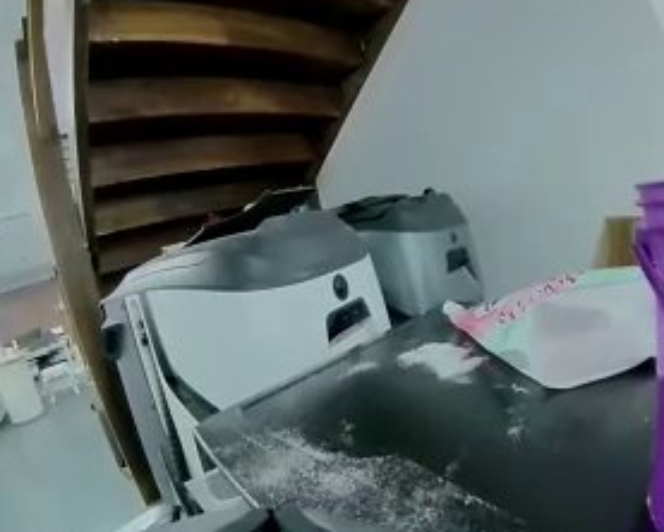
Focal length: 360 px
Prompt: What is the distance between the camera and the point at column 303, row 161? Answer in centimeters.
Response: 192.2 centimeters.

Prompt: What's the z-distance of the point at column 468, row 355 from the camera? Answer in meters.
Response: 0.411 meters.

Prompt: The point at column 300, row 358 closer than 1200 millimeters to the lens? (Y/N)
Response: Y.

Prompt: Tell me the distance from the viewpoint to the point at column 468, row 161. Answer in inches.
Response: 54.8 inches.

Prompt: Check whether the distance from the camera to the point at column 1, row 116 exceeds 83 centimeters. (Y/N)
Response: Y.

